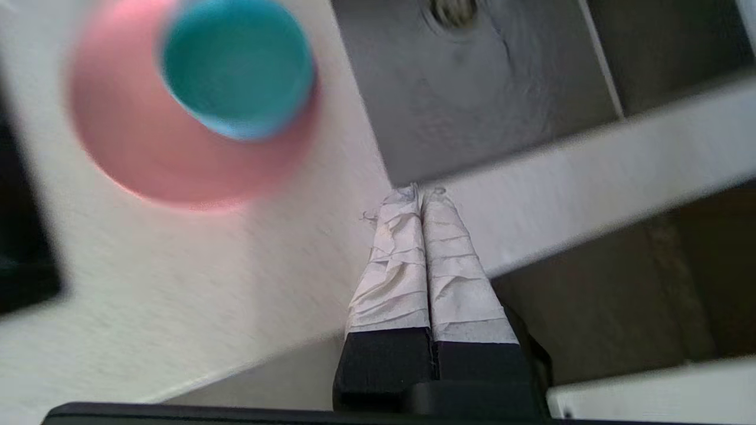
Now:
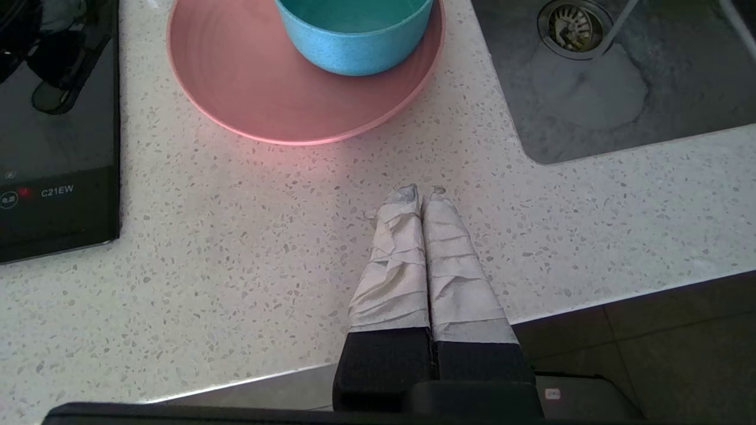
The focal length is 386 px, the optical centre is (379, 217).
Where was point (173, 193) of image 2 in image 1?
[108, 250]
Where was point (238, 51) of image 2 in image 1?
[142, 114]
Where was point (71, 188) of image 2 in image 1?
[7, 257]
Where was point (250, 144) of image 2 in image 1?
[169, 200]
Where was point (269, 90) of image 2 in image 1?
[178, 153]
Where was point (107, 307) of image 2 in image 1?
[73, 350]
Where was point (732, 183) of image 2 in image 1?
[531, 199]
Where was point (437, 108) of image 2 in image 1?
[324, 155]
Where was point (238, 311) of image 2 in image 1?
[184, 336]
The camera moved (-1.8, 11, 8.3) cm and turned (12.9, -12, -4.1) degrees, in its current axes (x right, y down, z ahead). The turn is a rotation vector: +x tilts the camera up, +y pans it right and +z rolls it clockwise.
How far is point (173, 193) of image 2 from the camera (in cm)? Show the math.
Match in image 1: (108, 250)
Lens distortion: small
With the camera's turn undone = (108, 250) rotated by (-12.9, 12, 4.1) degrees = (203, 316)
Shift in y = 316 - 193 = 123 px
Pixels from centre = 316 - 217 = 99 px
Depth = (focal length × move down - pixels from centre × move ahead) / shift = (386 × 11 - 99 × 8.3) / 123 = (4246 - 821.7) / 123 = 3424.3 / 123 = 27.8 cm
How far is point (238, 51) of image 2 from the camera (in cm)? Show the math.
Match in image 1: (142, 114)
Lens distortion: small
With the camera's turn undone = (142, 114) rotated by (-12.9, 12, 4.1) degrees = (252, 197)
Shift in y = 197 - 51 = 146 px
Pixels from centre = 197 - 217 = -20 px
Depth = (focal length × move down - pixels from centre × move ahead) / shift = (386 × 11 - (-20) × 8.3) / 146 = (4246 - (-166)) / 146 = 4412 / 146 = 30.2 cm
